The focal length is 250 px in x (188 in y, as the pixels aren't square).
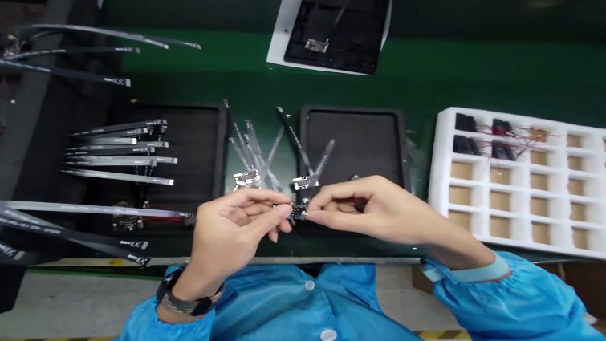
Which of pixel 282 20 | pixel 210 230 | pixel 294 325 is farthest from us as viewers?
pixel 282 20

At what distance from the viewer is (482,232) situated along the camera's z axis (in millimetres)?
358

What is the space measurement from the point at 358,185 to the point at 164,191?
0.253 meters

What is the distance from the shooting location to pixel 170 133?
351 millimetres

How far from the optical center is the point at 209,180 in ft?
1.123

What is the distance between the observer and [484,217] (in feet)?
1.204

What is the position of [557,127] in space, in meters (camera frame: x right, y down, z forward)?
(0.383, -0.083, 0.435)

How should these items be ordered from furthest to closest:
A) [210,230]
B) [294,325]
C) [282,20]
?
[282,20]
[294,325]
[210,230]

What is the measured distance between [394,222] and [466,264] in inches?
3.65

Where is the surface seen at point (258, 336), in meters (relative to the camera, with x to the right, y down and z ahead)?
(-0.056, 0.282, 0.293)

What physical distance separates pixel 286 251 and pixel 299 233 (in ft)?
0.127

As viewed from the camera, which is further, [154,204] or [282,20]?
[282,20]

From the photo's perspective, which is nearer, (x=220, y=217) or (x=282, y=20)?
(x=220, y=217)

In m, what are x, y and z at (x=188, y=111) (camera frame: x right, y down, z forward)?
(-0.176, -0.118, 0.374)

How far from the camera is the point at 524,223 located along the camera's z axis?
37.6cm

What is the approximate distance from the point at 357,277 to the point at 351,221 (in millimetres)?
363

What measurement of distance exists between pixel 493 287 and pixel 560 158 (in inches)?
12.29

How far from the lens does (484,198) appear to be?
37.9 cm

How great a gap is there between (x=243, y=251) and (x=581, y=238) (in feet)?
1.653

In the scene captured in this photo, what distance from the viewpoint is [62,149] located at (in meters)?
0.188

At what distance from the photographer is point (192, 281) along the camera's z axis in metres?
0.210

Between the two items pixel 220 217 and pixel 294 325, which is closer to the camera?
pixel 220 217

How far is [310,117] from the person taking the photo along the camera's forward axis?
0.389m
